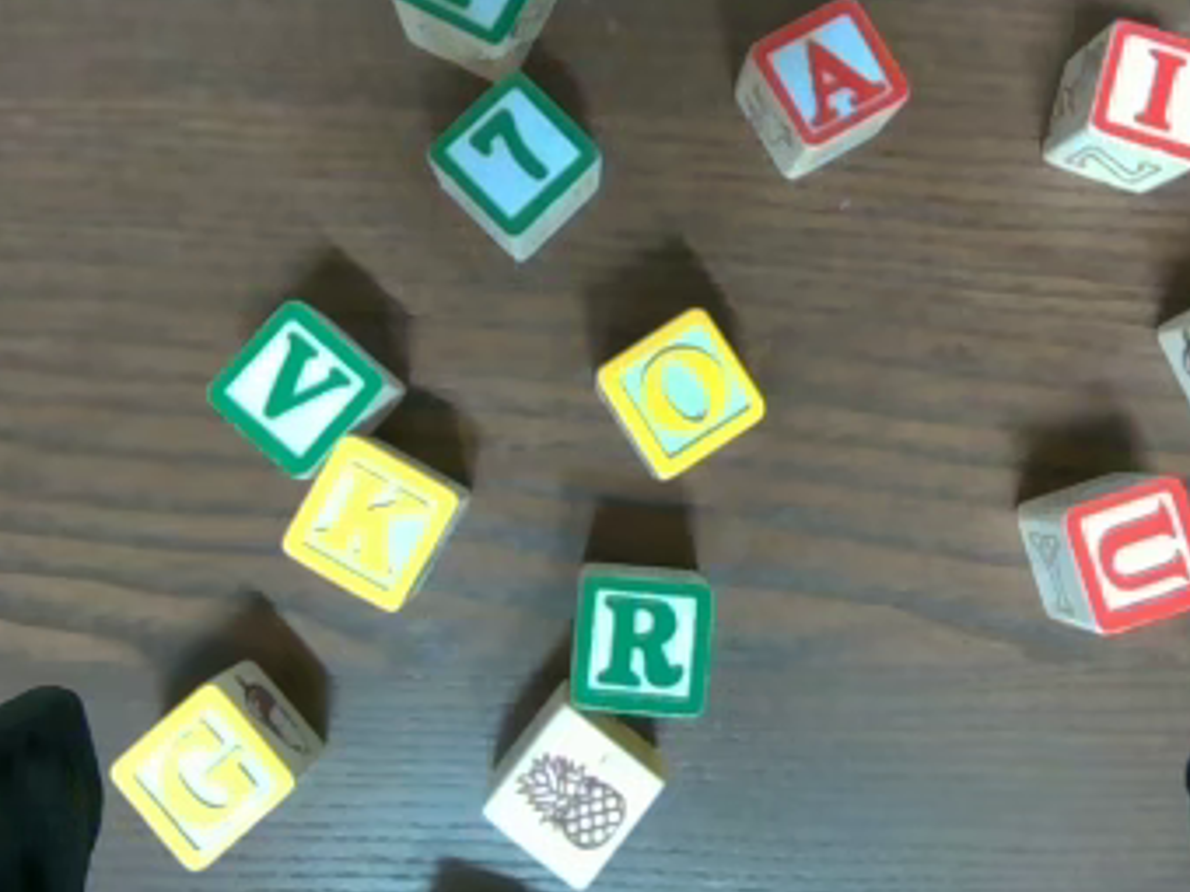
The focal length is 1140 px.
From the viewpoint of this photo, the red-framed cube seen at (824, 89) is 268 millimeters away.
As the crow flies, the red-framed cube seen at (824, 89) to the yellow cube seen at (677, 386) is 79 millimeters.
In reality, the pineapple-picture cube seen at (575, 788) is 32 millimeters wide.
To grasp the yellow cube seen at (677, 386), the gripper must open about 30 millimeters.
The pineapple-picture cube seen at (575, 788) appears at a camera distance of 249 millimeters.
